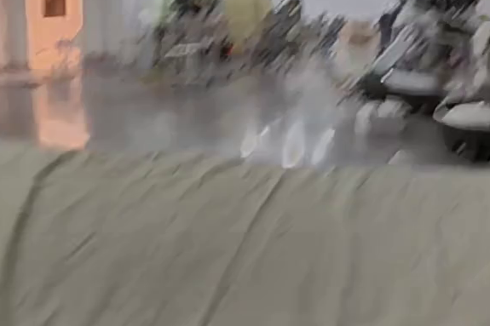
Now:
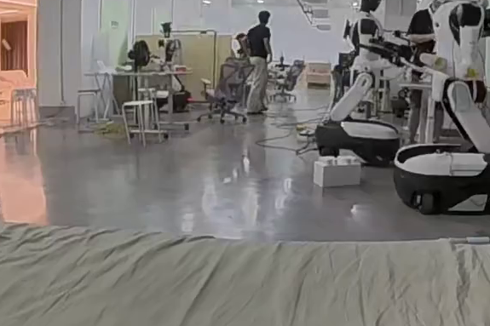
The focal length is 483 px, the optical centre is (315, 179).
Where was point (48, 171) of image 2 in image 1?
[91, 116]
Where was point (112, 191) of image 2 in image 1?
[155, 135]
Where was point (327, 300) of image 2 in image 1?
[384, 210]
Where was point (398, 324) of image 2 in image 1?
[450, 232]
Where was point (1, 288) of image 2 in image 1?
[75, 196]
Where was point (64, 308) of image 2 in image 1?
[139, 211]
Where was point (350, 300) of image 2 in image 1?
[405, 212]
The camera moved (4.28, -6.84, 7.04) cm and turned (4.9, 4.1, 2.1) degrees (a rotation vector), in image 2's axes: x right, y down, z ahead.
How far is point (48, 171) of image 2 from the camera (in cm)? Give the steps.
Match in image 1: (91, 116)
Lens distortion: too large to triangulate
Estimated depth ≈ 378.4 cm
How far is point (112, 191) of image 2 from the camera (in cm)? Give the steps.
Match in image 1: (155, 135)
Lens distortion: too large to triangulate
Estimated depth ≈ 324.8 cm
